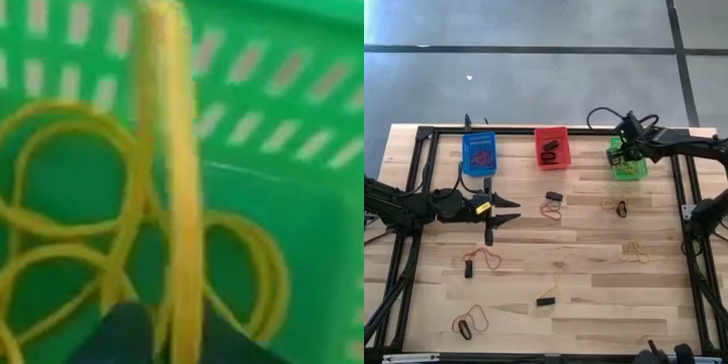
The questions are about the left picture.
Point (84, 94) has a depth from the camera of 0.15 meters.
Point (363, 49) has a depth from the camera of 0.12 meters.
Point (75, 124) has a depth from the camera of 0.15 meters.
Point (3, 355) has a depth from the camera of 0.14 meters.
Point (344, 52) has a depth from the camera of 0.12 meters.
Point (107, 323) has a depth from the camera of 0.09 meters.
